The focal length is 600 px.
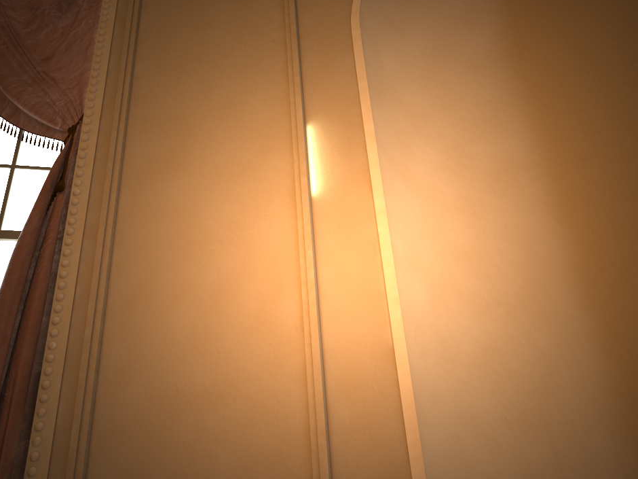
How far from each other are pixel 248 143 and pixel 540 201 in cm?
93

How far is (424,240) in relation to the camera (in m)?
1.69

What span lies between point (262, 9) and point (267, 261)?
1.06m

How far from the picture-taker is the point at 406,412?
4.32 ft

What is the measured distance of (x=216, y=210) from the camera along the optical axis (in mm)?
1850

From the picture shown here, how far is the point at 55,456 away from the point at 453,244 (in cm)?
123

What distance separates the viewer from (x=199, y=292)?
1.72m

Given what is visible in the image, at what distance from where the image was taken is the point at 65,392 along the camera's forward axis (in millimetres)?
1673

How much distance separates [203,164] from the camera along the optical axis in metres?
1.96

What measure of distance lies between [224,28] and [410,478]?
1.73 metres

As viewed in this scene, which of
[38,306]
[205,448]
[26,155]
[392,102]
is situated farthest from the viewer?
[26,155]

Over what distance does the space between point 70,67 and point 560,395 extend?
209 cm

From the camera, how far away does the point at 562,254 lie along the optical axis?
174 cm

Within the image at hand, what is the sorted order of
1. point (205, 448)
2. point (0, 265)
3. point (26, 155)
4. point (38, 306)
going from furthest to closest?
point (26, 155), point (0, 265), point (38, 306), point (205, 448)

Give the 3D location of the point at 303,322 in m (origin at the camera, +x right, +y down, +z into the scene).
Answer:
(-0.04, 0.21, 1.53)

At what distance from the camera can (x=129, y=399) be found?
1.61 meters

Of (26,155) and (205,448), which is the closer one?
(205,448)

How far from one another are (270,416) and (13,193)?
1.46 meters

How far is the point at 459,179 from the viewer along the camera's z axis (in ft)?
6.22

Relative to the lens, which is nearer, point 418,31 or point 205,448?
point 205,448

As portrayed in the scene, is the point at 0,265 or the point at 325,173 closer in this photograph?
the point at 325,173

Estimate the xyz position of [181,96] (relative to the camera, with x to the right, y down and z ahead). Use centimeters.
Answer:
(-48, -50, 216)

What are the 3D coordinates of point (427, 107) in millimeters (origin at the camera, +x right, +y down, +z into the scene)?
(365, -445, 2031)
